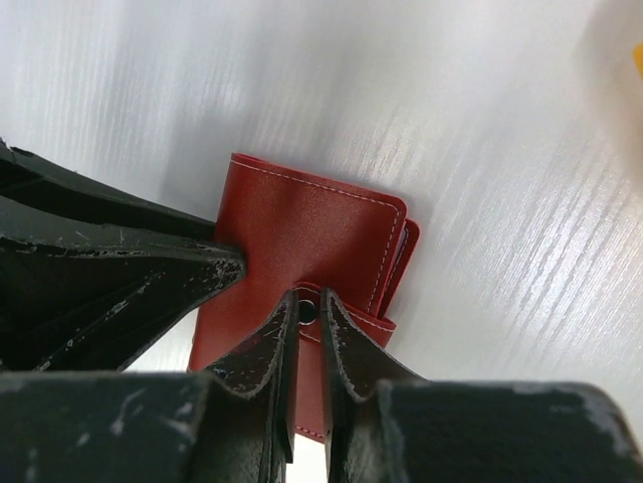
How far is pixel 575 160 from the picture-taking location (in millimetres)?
131

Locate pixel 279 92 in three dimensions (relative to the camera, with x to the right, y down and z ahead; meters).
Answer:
(-0.017, -0.061, 0.158)

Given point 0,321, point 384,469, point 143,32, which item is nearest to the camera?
point 384,469

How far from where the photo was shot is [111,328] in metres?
0.127

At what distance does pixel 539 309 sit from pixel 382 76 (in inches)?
4.05

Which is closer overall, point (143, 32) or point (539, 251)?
point (539, 251)

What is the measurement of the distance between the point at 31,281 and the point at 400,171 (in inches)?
4.83

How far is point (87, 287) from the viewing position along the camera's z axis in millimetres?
118

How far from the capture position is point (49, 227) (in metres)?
0.101

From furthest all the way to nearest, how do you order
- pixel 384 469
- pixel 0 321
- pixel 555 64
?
pixel 555 64 > pixel 0 321 > pixel 384 469

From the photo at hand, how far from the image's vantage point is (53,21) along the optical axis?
0.608 feet

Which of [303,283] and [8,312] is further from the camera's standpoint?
[303,283]

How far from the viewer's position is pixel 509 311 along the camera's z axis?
146 mm

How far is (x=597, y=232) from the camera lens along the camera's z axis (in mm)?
133

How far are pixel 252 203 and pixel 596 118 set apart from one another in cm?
12.3

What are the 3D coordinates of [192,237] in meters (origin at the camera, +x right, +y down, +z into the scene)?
(-0.053, -0.003, 0.162)

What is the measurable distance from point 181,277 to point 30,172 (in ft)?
0.182

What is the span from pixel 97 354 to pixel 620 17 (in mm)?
195

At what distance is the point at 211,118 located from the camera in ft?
0.556

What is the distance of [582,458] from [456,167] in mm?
125

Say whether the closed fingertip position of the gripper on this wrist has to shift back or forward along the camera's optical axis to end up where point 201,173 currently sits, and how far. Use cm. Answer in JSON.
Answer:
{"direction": "forward", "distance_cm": 2.7}

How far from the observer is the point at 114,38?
177 mm

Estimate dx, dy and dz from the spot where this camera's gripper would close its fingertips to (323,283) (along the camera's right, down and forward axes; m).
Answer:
(0.004, -0.005, 0.004)

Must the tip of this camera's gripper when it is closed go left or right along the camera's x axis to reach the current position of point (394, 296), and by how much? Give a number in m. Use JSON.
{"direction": "right", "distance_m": 0.033}

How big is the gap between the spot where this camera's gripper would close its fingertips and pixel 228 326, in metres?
0.044

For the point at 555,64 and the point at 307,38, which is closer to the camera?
the point at 555,64

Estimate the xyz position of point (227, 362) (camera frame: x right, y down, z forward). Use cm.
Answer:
(-1.9, 2.4, 8.1)
